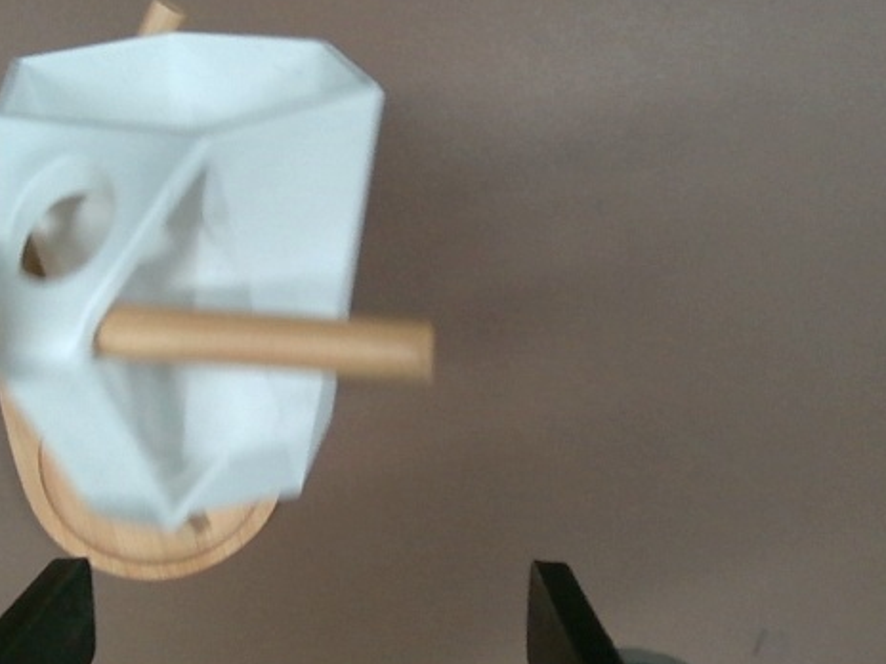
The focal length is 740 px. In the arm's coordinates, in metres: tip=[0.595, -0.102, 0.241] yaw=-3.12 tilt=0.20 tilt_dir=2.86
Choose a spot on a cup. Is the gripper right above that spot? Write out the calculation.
Cup: pixel (189, 243)
Spot straight below the gripper: (254, 379)
Gap right in the image: about -0.021 m
Gap up in the image: about 0.081 m
Image right, in the arm's axes = (cos(yaw), sin(yaw)) = (cos(-3.12), sin(-3.12)) = (-1.000, -0.022)
Image up, in the arm's axes = (-sin(yaw), cos(yaw)) = (0.022, -1.000)
Move = gap right * image right + gap up * image up = -0.021 * (-1.000, -0.022) + 0.081 * (0.022, -1.000) = (0.023, -0.081) m
Goal = tip + move = (0.595, -0.102) + (0.023, -0.081) = (0.618, -0.183) m
Distance to move = sqrt(0.023^2 + (-0.081)^2) = 0.084 m
Lined up (within 0.02 m)? 0.084 >= 0.02, so no
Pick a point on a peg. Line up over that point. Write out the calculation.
Peg: pixel (275, 342)
Spot straight below the gripper: (254, 379)
Gap right in the image: about -0.008 m, ignoring height (the point only appears right of the landing spot because of the viewpoint)
Gap up in the image: about 0.065 m
Image right, in the arm's axes = (cos(yaw), sin(yaw)) = (cos(-3.12), sin(-3.12)) = (-1.000, -0.022)
Image up, in the arm's axes = (-sin(yaw), cos(yaw)) = (0.022, -1.000)
Move = gap right * image right + gap up * image up = -0.008 * (-1.000, -0.022) + 0.065 * (0.022, -1.000) = (0.009, -0.065) m
Goal = tip + move = (0.595, -0.102) + (0.009, -0.065) = (0.604, -0.167) m
Distance to move = sqrt(0.009^2 + (-0.065)^2) = 0.066 m
Already lined up (within 0.02 m)? 0.066 >= 0.02, so no
